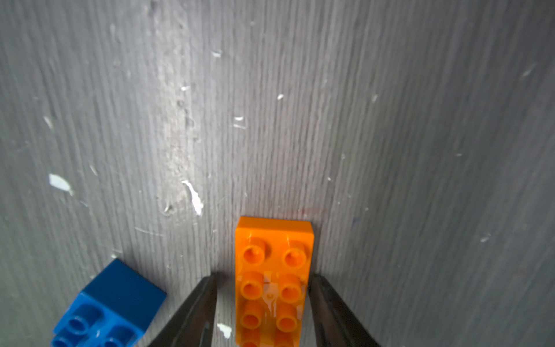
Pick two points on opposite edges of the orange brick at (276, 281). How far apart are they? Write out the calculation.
Physical size ≈ 3.0 cm
Edges: (235, 281), (308, 282)
Apparent size = √((308 - 235)² + (282 - 281)²) = 73 px
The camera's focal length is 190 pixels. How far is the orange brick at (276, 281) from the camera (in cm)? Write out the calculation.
Depth = focal length × physical size / apparent size = 190 × 3.0 / 73 = 7.8 cm
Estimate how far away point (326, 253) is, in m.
0.088
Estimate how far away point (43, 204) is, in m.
0.088
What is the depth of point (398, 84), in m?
0.067
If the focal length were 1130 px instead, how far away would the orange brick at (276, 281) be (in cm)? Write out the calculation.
Depth = focal length × physical size / apparent size = 1130 × 3.0 / 73 = 46.4 cm
